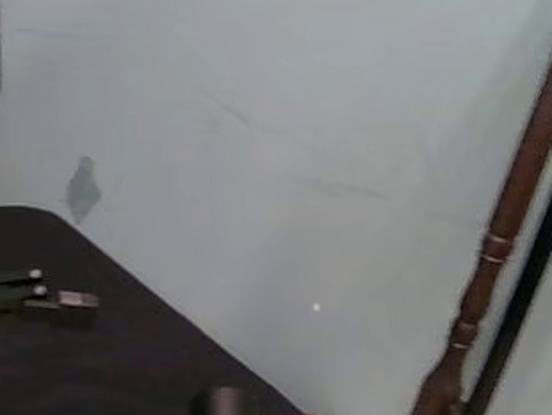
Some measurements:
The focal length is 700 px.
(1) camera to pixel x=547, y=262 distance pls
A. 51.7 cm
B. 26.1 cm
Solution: B
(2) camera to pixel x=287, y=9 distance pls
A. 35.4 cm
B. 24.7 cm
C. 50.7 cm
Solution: C
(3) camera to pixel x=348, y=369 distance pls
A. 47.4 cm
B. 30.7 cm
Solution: A
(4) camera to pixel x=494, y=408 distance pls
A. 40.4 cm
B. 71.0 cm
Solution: A
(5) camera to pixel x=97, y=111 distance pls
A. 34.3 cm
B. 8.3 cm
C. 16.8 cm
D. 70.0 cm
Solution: D
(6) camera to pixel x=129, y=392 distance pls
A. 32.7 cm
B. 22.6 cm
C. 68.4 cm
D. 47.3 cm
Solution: D
